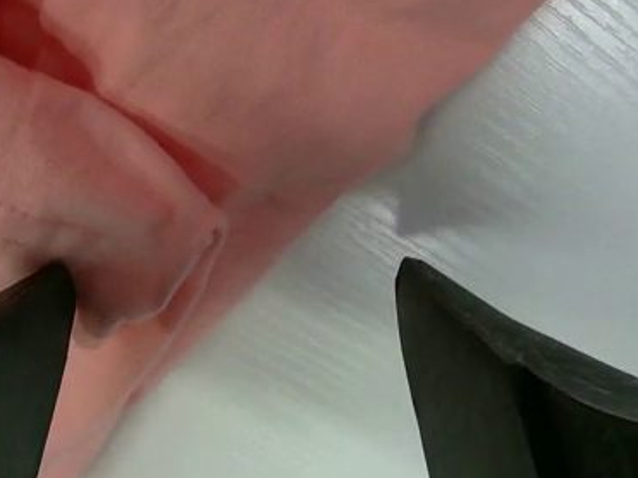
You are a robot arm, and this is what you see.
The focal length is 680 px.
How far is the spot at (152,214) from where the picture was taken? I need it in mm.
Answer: Around 129 mm
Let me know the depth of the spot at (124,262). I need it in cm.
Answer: Around 13.3 cm
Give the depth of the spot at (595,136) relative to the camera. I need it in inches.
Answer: Around 5.5 in
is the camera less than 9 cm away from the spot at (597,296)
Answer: No
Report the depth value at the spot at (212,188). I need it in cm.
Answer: Around 13.9 cm
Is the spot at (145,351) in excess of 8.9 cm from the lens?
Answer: Yes
